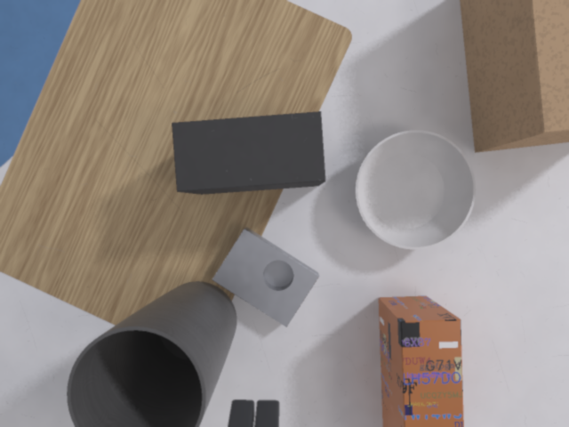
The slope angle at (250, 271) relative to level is 0°.
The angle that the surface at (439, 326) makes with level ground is 1°.
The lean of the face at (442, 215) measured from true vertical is 47°.
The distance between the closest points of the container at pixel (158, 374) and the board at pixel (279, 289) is 0.7 cm.
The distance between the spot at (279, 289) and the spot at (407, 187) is 14.4 cm.
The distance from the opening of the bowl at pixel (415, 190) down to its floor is 2.4 cm.
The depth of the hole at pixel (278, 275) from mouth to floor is 1.4 cm.
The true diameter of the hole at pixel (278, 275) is 2.6 cm.
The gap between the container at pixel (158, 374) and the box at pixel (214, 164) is 7.7 cm.
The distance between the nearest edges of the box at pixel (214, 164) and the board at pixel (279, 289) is 3.2 cm.
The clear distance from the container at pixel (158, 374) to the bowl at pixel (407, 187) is 13.5 cm.
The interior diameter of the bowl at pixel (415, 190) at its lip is 9.4 cm.
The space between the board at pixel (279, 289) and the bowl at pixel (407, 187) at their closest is 5.8 cm.
